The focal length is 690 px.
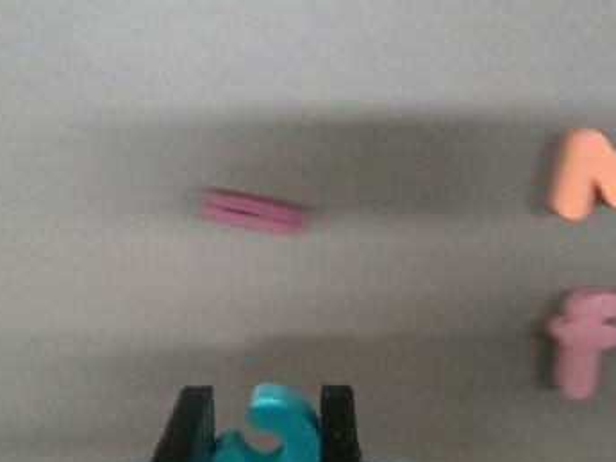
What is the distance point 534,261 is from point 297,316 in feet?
0.236

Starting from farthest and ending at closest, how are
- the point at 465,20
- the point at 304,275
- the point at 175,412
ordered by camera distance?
the point at 304,275
the point at 465,20
the point at 175,412

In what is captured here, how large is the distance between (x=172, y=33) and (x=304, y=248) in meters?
0.073

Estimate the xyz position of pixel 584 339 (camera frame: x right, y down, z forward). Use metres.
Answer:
(0.081, 0.031, 0.205)

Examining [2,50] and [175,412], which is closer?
[175,412]

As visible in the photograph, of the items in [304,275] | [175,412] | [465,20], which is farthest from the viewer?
[304,275]

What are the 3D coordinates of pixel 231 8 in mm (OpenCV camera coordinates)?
(-21, -62, 188)

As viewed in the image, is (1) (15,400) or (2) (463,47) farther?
(1) (15,400)

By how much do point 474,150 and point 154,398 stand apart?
0.402ft

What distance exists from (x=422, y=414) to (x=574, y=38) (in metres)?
0.120

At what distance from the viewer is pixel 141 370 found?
8.53 inches

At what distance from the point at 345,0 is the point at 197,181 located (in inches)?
2.61

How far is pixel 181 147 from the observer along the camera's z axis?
0.198m

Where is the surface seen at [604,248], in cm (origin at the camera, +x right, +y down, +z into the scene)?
(8.7, 0.5, 20.4)

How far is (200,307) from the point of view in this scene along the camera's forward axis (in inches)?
8.30

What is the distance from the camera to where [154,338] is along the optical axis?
0.701 ft

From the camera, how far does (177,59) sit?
0.629 feet

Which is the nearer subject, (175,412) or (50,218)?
(175,412)

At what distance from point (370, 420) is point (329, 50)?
11.3 cm

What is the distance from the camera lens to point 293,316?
0.211 meters

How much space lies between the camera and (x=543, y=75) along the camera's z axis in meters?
0.191

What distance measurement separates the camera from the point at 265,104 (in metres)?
0.194

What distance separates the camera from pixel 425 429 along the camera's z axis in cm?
22.0
